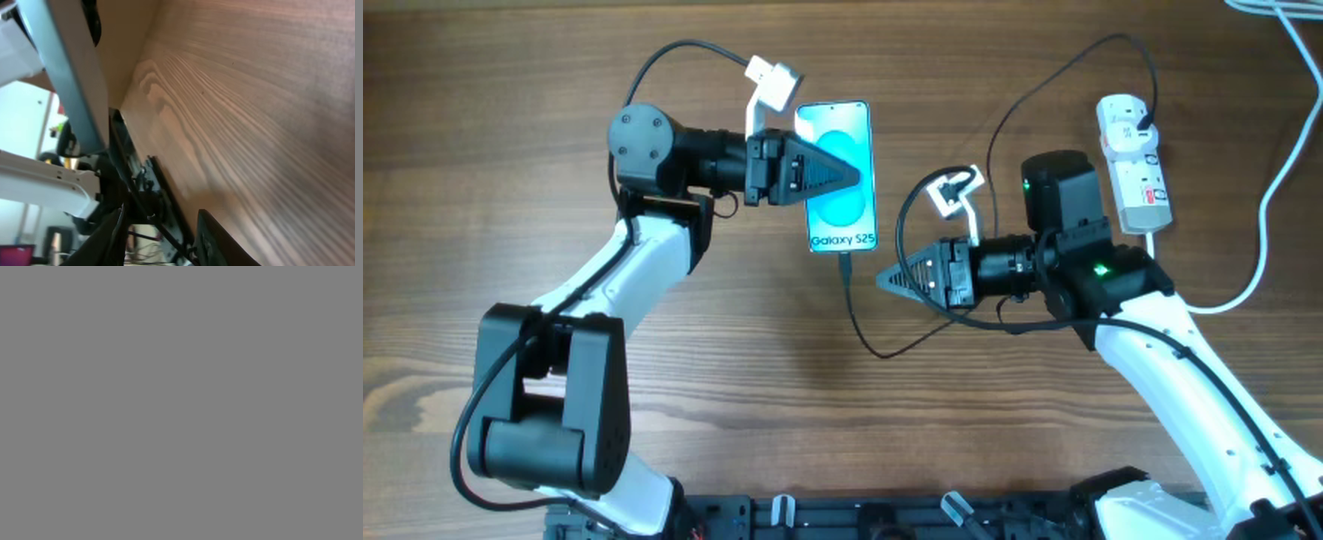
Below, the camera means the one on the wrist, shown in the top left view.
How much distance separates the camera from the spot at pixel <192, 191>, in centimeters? 43.7 cm
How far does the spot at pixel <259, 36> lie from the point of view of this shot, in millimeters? 371 mm
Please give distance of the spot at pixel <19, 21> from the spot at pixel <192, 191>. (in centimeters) 35.5 cm
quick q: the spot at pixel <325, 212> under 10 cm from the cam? no
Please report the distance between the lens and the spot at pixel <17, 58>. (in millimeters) 208 mm
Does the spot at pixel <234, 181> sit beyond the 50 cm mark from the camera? no
